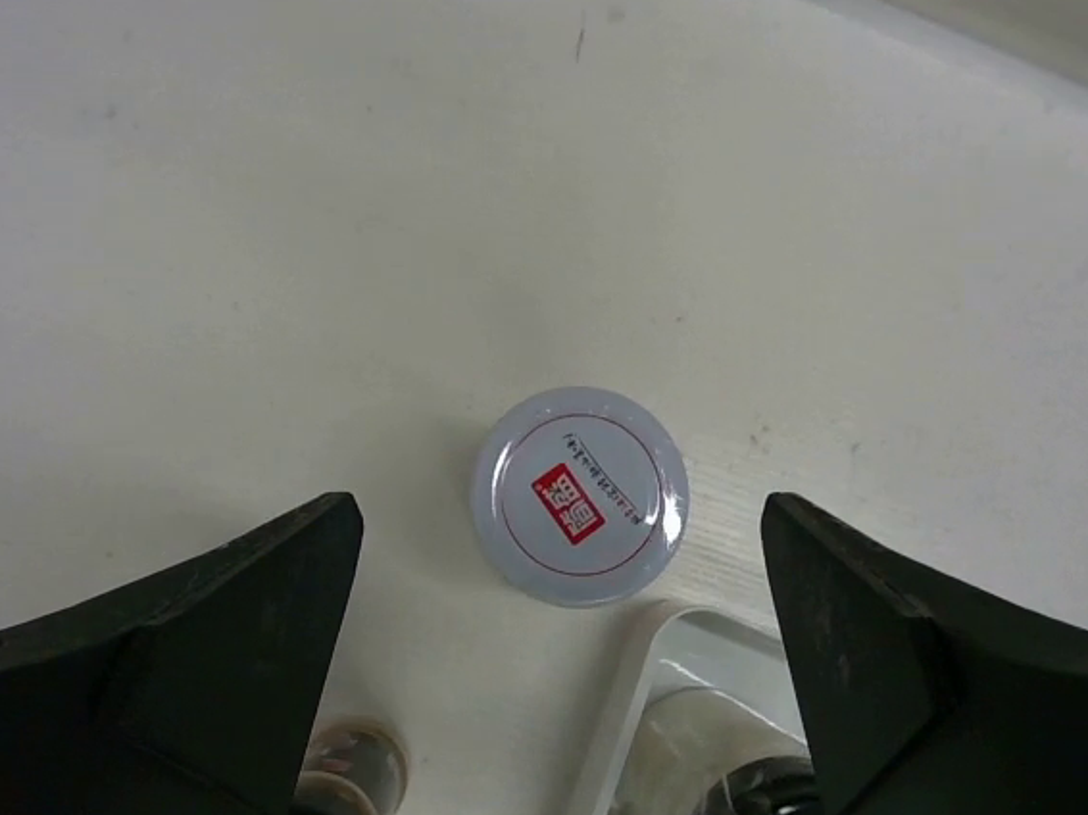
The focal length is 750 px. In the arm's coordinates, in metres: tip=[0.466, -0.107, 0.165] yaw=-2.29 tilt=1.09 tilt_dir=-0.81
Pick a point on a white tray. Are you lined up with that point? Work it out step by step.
White tray: at (683, 646)
Going straight down, the gripper lands at: (532, 530)
Offset right in the picture ≈ 0.068 m
Offset up in the picture ≈ -0.039 m
Picture right, in the arm's axes = (cos(yaw), sin(yaw)) = (cos(-2.29), sin(-2.29)) = (-0.659, -0.752)
Picture up, in the arm's axes = (-sin(yaw), cos(yaw)) = (0.752, -0.659)
Move = offset right × picture right + offset up × picture up = 0.068 × (-0.659, -0.752) + (-0.039) × (0.752, -0.659) = (-0.074, -0.025) m
Goal = tip + move = (0.466, -0.107) + (-0.074, -0.025) = (0.392, -0.132) m
Length of the move = √((-0.074)² + (-0.025)²) = 0.078 m
Lined up (within 0.02 m)? 0.078 ≥ 0.02, so no
